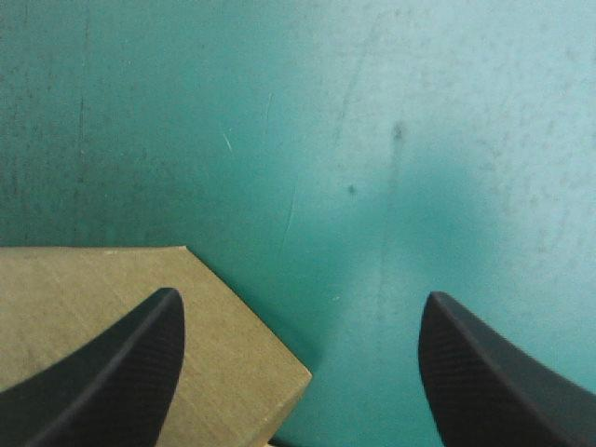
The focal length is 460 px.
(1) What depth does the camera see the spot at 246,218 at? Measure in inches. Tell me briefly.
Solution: Looks like 10.3 inches.
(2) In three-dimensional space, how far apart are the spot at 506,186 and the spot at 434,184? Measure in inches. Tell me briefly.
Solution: Somewhere around 1.3 inches.
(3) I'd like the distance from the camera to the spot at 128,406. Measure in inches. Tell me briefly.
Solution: 3.5 inches or so.
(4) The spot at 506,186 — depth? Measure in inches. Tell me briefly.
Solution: Around 8.7 inches.
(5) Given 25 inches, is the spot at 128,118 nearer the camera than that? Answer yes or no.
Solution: yes
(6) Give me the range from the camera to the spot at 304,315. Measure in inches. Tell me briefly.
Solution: Depth: 10.1 inches.
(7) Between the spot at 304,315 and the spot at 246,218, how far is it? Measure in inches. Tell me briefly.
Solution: Somewhere around 2.5 inches.
